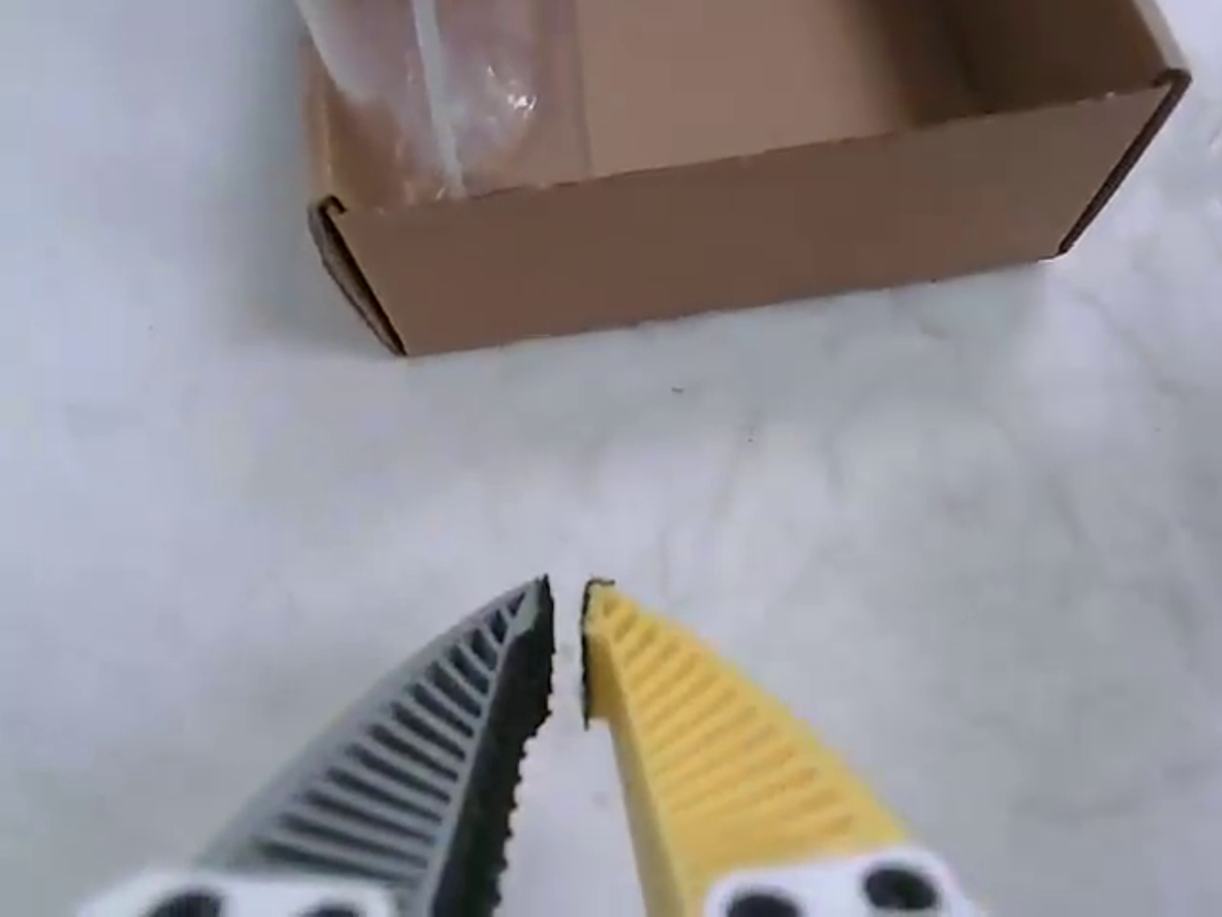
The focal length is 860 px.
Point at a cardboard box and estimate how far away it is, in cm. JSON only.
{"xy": [726, 247], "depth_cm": 16.8}
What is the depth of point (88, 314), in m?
0.198
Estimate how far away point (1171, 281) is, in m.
0.193
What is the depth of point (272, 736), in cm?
16.1
